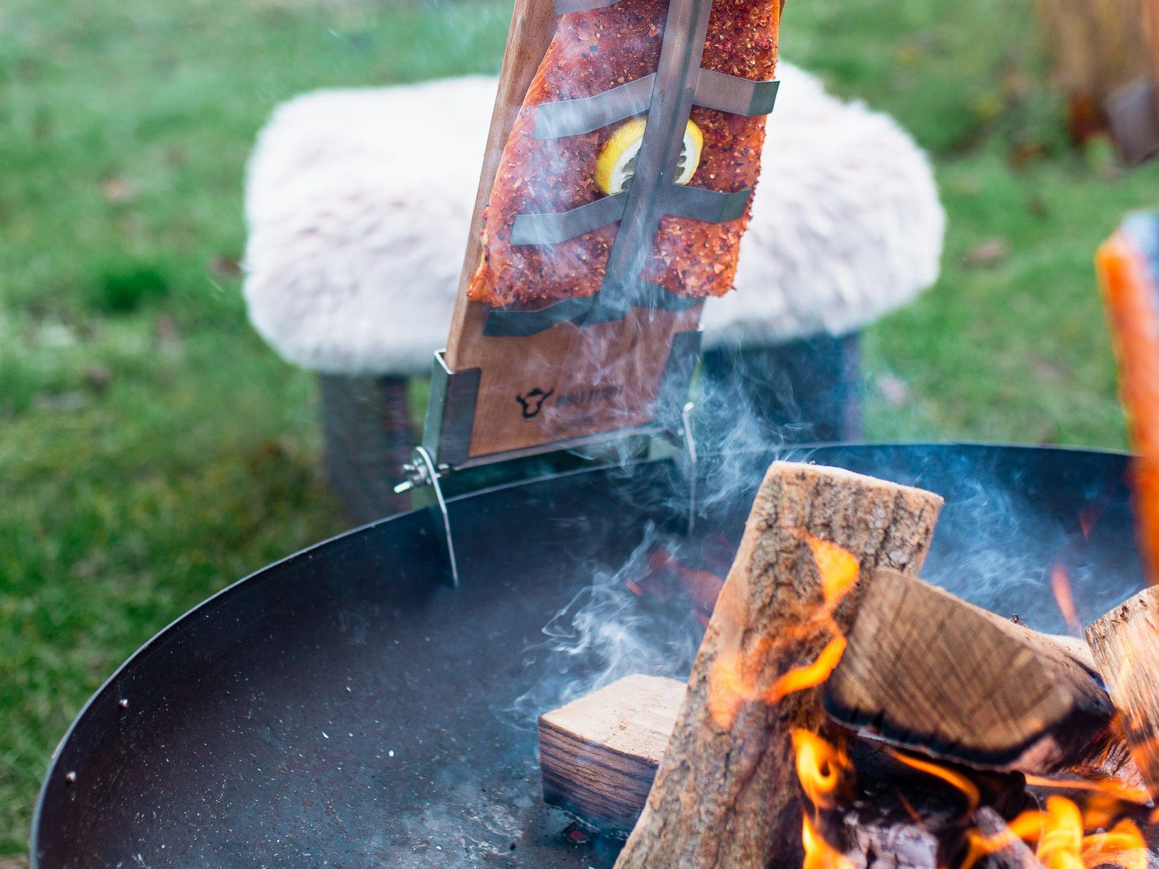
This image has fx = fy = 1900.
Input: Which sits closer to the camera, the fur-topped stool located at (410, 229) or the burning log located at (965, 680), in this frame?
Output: burning log
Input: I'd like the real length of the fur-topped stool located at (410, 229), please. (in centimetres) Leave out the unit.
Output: 47.9
